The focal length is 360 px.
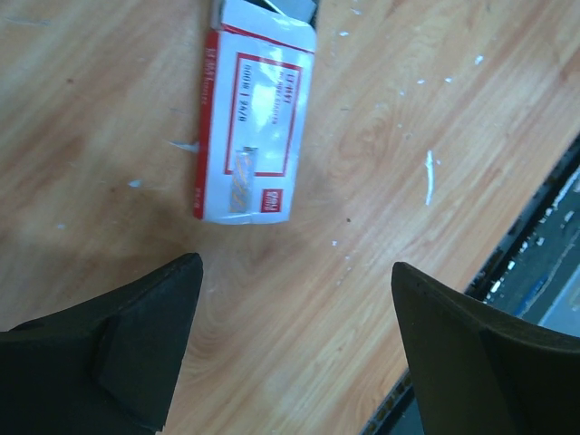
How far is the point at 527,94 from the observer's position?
0.770 ft

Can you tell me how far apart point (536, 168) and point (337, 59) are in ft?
0.68

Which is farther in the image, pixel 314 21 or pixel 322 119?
pixel 322 119

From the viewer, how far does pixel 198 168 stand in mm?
132

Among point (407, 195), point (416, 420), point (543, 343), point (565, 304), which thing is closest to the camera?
point (543, 343)

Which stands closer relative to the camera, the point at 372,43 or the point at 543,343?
the point at 543,343

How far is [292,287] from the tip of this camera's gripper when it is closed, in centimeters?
3.9

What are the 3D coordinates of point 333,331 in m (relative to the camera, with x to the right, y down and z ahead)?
(0.023, 0.066, 0.212)

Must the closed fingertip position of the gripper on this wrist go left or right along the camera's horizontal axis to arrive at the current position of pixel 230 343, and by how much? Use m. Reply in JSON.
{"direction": "left", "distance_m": 0.032}

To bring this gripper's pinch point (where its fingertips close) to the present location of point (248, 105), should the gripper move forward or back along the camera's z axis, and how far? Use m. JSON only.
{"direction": "back", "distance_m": 0.021}

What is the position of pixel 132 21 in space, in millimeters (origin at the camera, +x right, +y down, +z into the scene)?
(-53, -65, 114)

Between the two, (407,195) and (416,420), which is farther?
(416,420)

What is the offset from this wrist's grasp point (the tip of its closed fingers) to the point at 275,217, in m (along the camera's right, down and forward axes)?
(-0.008, -0.020, 0.003)

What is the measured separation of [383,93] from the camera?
174 mm

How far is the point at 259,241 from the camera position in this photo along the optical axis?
0.17m

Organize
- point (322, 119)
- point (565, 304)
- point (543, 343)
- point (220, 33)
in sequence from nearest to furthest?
point (543, 343) → point (220, 33) → point (322, 119) → point (565, 304)

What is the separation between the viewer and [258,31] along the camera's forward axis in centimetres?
12.2

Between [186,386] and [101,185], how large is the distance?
10.5 centimetres

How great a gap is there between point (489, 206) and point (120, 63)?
9.67 inches

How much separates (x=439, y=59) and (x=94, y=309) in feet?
0.63

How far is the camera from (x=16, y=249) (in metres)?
0.12

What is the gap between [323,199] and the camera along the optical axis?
0.18 metres

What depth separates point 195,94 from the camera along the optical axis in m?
0.13

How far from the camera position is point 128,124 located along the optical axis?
123 mm

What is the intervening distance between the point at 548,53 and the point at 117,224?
0.914ft

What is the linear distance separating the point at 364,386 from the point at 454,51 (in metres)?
0.22

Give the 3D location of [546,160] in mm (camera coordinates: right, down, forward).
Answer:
(198, -47, 275)
